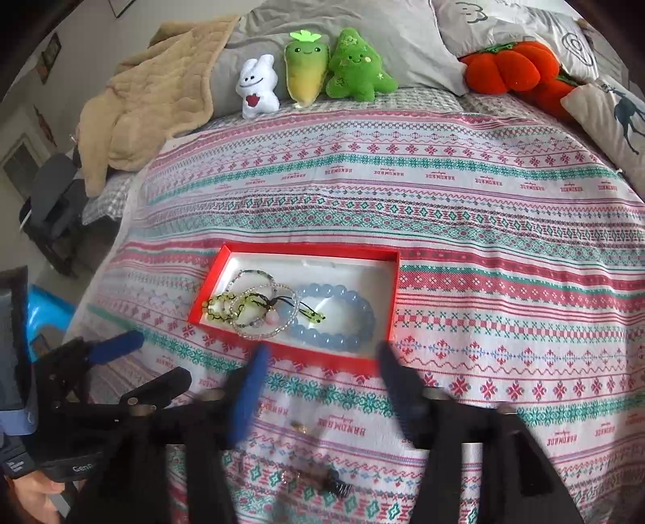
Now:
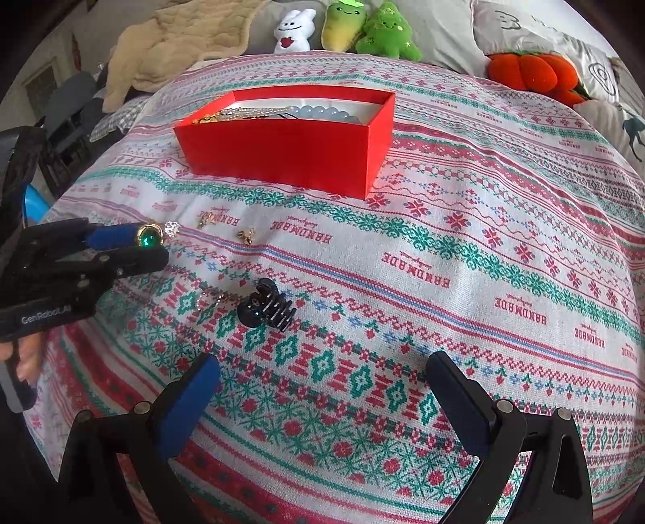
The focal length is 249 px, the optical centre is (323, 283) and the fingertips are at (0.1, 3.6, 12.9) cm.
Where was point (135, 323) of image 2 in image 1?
[245, 499]
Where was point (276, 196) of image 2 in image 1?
[312, 386]
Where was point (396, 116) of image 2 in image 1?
[398, 234]
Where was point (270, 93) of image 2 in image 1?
[266, 250]
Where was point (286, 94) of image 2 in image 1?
[284, 250]
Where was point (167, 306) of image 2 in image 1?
[263, 485]
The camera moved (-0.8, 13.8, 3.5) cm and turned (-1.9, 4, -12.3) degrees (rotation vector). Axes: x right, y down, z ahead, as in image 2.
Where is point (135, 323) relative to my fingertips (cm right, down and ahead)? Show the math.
Same point in image 1: (245, 499)
Lens distortion: too large to triangulate
Estimated depth ~ 11.4 cm
Right of the camera ~ -11.0 cm
Down from the camera ~ 2.3 cm
From the fingertips = (right, down, depth) - fingertips = (-11.0, 2.3, 11.4) - (0.1, 3.6, 12.9) = (-11.1, -1.3, -1.5) cm
If I closed now, would that point be between the fingertips? no
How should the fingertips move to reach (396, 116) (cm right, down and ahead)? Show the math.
Same point in image 1: (398, 234)
Lens distortion: too large to triangulate
Estimated depth ~ 21.3 cm
Right of the camera ~ 7.8 cm
Down from the camera ~ -17.8 cm
From the fingertips = (right, down, depth) - fingertips = (7.8, -17.8, 21.3) - (0.1, 3.6, 12.9) = (7.7, -21.4, 8.4) cm
If I closed now, would that point be between the fingertips? no
